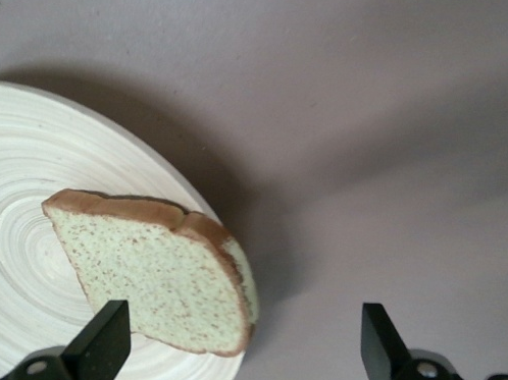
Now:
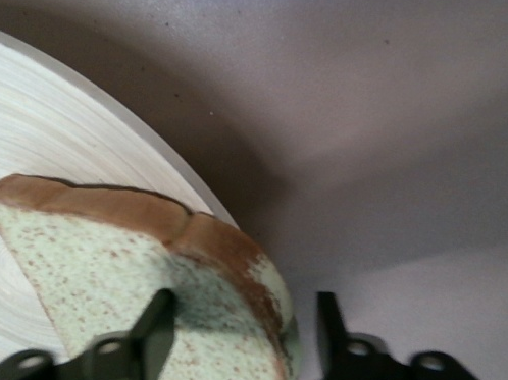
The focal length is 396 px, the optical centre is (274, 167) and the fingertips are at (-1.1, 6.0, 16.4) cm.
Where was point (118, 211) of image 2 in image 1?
[139, 212]
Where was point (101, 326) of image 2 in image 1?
[122, 295]
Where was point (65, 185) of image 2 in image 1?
[101, 197]
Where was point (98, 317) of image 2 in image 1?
[121, 289]
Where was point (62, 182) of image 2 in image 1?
[99, 195]
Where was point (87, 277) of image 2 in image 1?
[114, 259]
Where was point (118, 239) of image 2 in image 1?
[139, 230]
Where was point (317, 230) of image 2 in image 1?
[277, 226]
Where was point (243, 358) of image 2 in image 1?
[220, 306]
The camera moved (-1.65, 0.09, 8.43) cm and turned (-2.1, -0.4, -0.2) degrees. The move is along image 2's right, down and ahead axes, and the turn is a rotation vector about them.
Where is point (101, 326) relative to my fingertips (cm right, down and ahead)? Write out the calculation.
Match in image 1: (122, 295)
Lens distortion: small
Without the rotation = (122, 295) rotated by (2.1, 0.4, 0.2) degrees = (126, 278)
Disparity in y = 278 - 326 = -48 px
Pixels from centre = 278 - 167 = 111 px
Depth = (focal length * move down - pixels from centre * move ahead) / disparity = (396 * 0.09 - 111 * 8.43) / (-48) = (35.64 - 935.73) / (-48) = -900.09 / (-48) = 18.8 cm
Right of the camera = (x - centre x) * depth / focal length = (101 - 274) * 18.8 / 396 = -8.2 cm
Down from the camera = (y - centre y) * depth / focal length = (326 - 167) * 18.8 / 396 = 7.5 cm
Offset = (right, down, depth) - fingertips = (-8.2, 7.5, 18.8) - (-1.1, 6.0, 16.4) = (-7.1, 1.5, 2.4) cm
Between the fingers? no
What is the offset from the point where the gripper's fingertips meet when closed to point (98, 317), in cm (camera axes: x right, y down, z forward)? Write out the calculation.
Match in image 1: (121, 289)
Lens distortion: small
Without the rotation = (121, 289) rotated by (2.1, 0.4, 0.2) degrees = (125, 272)
Disparity in y = 272 - 317 = -45 px
Pixels from centre = 272 - 167 = 105 px
Depth = (focal length * move down - pixels from centre * move ahead) / disparity = (396 * 0.09 - 105 * 8.43) / (-45) = (35.64 - 885.15) / (-45) = -849.51 / (-45) = 18.9 cm
Right of the camera = (x - centre x) * depth / focal length = (98 - 274) * 18.9 / 396 = -8.4 cm
Down from the camera = (y - centre y) * depth / focal length = (317 - 167) * 18.9 / 396 = 7.2 cm
Offset = (right, down, depth) - fingertips = (-8.4, 7.2, 18.9) - (-1.1, 6.0, 16.4) = (-7.3, 1.2, 2.5) cm
Between the fingers? no
